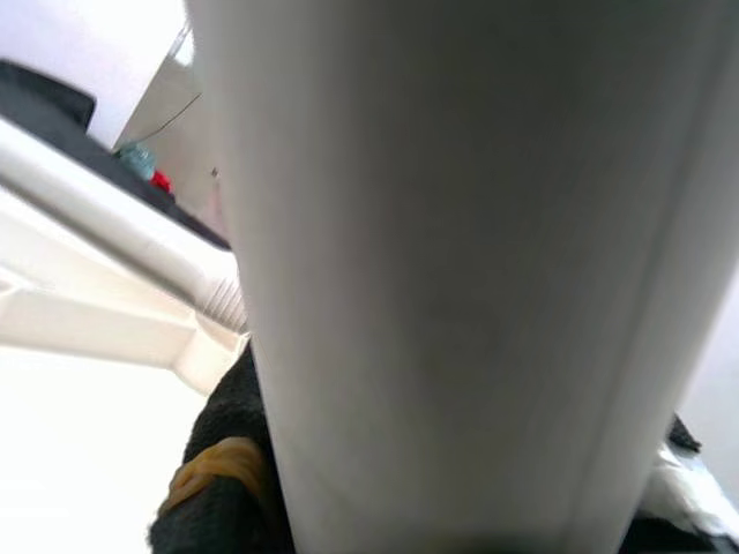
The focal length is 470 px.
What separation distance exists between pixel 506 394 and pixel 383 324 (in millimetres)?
16

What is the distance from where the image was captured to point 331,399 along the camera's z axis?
5.7cm

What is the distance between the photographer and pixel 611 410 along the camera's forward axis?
0.054 metres

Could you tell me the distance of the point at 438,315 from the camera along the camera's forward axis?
48 mm

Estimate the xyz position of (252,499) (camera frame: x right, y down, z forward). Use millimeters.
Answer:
(-16, 31, 65)

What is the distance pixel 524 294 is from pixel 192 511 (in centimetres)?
5.1

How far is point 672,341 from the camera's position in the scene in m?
0.052

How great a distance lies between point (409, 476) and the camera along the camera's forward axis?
5.8 centimetres

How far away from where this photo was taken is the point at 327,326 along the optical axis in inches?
2.06

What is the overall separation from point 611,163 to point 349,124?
0.078ft

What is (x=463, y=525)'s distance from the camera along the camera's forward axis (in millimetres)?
60

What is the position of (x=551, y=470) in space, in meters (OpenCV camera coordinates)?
(0.022, 0.024, 0.056)

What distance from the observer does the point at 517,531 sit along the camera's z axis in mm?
61

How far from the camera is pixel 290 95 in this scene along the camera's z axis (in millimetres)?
44

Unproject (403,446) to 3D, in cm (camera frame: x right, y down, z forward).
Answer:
(0.4, 2.1, 5.6)

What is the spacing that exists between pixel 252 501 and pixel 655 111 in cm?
6.6

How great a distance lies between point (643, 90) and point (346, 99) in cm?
2.5
